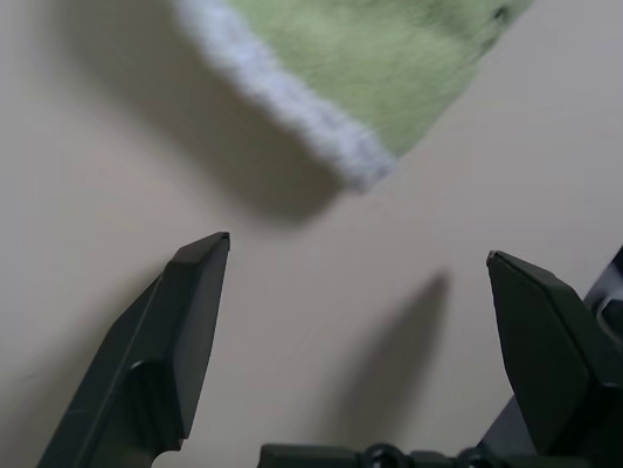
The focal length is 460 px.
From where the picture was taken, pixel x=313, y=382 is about 15.0cm away.
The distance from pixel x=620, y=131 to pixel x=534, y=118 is 3.1cm.
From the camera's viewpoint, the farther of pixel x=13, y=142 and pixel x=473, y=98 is pixel x=473, y=98.
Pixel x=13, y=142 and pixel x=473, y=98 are 13.0cm apart.
